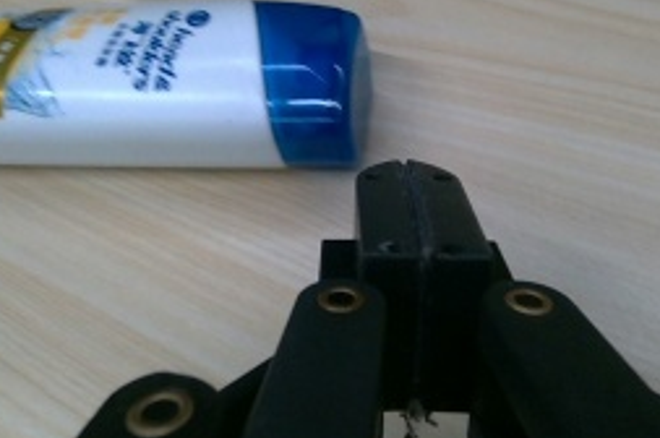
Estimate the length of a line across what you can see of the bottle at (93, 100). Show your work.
True span ≈ 4.7 cm
Opposite edges: (93, 11), (93, 165)
Span in the image = 165 - 11 = 154 px
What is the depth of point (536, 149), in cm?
16.0
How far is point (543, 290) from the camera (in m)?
0.072
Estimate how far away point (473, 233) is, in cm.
7.9
